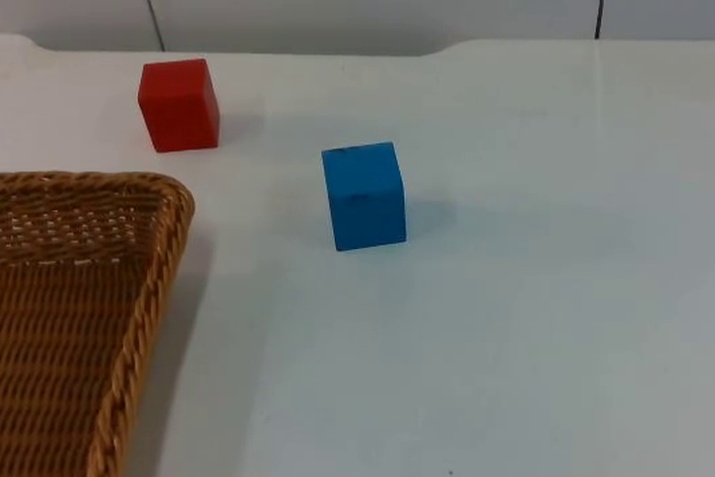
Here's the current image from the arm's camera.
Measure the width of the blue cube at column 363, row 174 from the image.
0.048 meters
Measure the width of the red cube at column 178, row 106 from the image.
0.056 meters
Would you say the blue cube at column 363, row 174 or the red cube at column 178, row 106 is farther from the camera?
the red cube
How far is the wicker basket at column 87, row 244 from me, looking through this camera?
0.539 meters
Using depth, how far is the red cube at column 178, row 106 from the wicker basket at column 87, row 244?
0.141 meters
